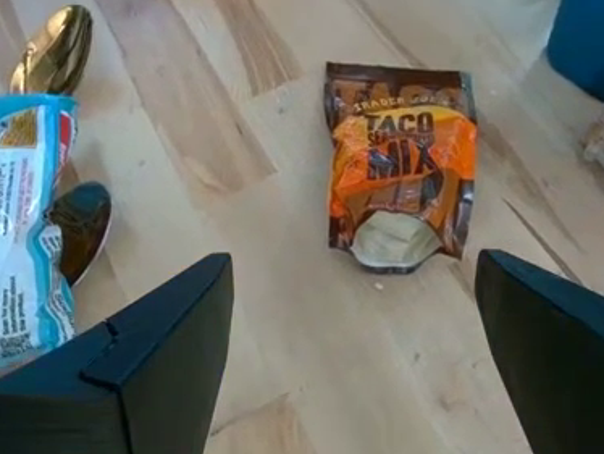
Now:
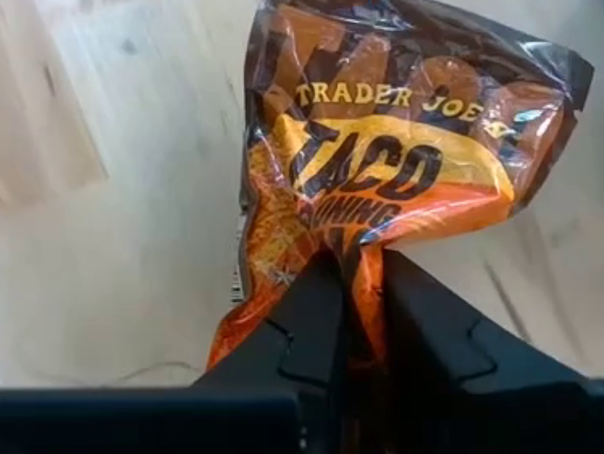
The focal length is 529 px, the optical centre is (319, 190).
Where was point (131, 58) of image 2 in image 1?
[282, 116]
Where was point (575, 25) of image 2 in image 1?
[532, 75]
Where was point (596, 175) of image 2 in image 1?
[561, 148]
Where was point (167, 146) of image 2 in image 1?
[307, 155]
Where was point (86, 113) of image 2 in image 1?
[261, 144]
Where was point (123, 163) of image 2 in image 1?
[284, 166]
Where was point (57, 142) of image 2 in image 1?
[247, 159]
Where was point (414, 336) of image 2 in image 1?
on the gripper
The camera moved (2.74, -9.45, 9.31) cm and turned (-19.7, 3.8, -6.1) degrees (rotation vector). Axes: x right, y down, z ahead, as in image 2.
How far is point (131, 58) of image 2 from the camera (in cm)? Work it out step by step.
Match in image 1: (282, 116)
Lens distortion: small
With the camera's turn undone = (282, 116) rotated by (19.7, -3.8, 6.1) degrees = (259, -95)
Parallax in y = -95 - 58 = -153 px
Pixels from centre = -95 - 190 = -285 px
Depth = (focal length × move down - pixels from centre × move ahead) / parallax = (529 × (-9.45) - (-285) × 9.31) / (-153) = (-4999.05 - (-2653.35)) / (-153) = -2345.7 / (-153) = 15.3 cm
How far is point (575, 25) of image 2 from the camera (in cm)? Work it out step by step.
Match in image 1: (532, 75)
Lens distortion: small
With the camera's turn undone = (532, 75) rotated by (19.7, -3.8, 6.1) degrees = (541, -107)
Parallax in y = -107 - 25 = -132 px
Pixels from centre = -107 - 190 = -297 px
Depth = (focal length × move down - pixels from centre × move ahead) / parallax = (529 × (-9.45) - (-297) × 9.31) / (-132) = (-4999.05 - (-2765.07)) / (-132) = -2233.98 / (-132) = 16.9 cm
